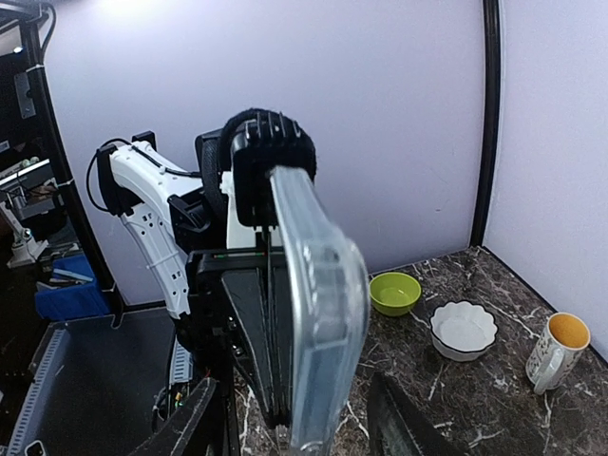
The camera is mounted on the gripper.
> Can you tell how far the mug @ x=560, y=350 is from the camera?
0.369 metres
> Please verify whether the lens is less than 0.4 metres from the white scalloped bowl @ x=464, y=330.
no
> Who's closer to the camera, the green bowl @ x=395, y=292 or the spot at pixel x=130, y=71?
the spot at pixel x=130, y=71
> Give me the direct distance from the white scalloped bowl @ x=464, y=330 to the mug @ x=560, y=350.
0.218 metres
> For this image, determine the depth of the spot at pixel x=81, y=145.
0.562 metres
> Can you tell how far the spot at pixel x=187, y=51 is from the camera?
0.533 metres
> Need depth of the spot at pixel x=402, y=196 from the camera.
0.777 metres
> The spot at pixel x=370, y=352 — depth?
0.578 metres
